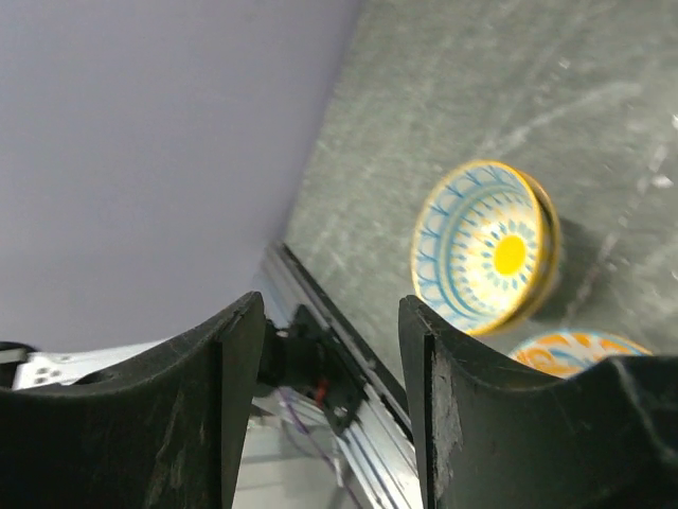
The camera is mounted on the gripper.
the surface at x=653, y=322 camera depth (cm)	24.8
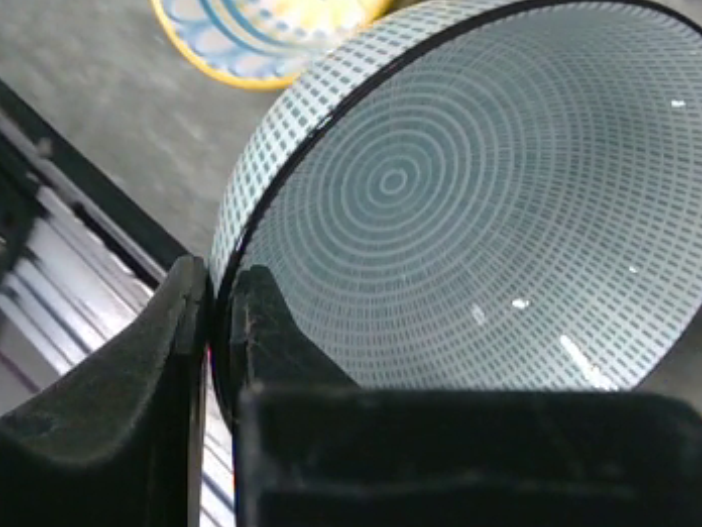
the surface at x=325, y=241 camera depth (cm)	16.8
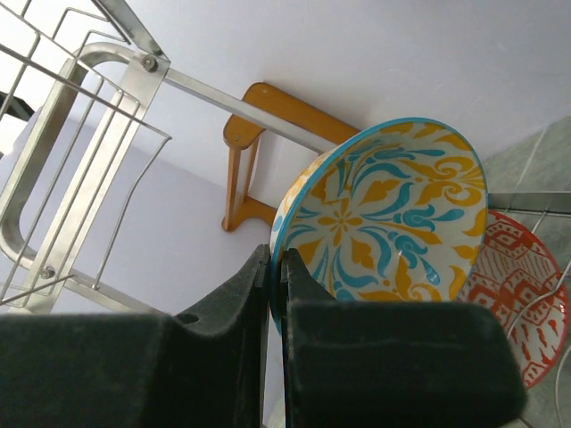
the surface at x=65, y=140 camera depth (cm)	87.6
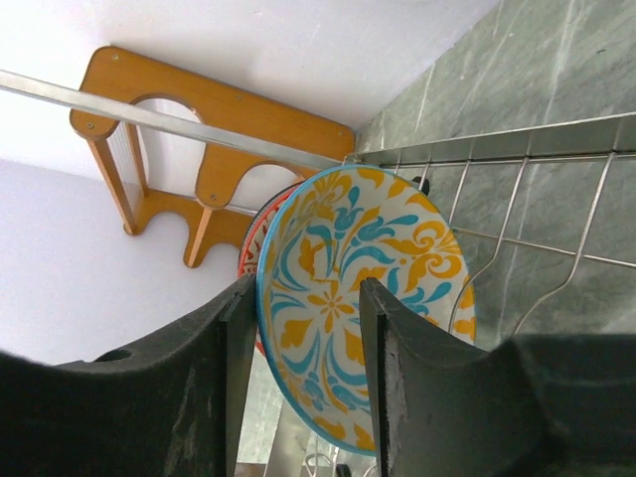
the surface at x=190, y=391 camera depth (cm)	7.3
